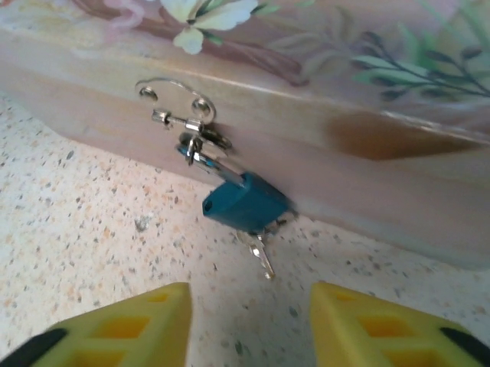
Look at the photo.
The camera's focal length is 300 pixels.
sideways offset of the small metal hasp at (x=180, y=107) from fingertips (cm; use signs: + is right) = -2
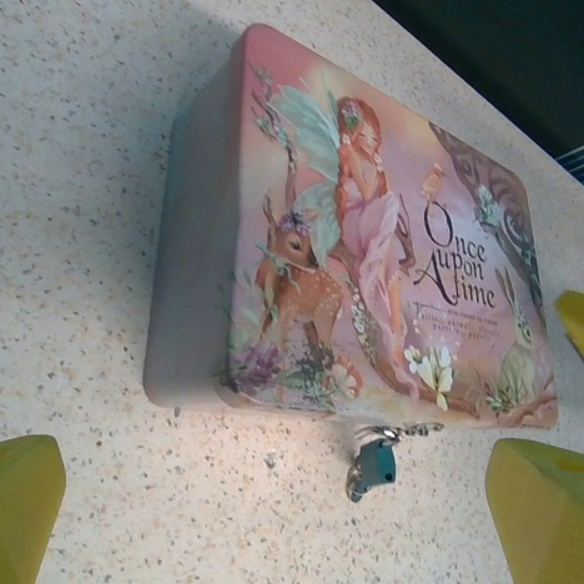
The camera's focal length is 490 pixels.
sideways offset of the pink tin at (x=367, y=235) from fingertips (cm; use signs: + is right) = 4
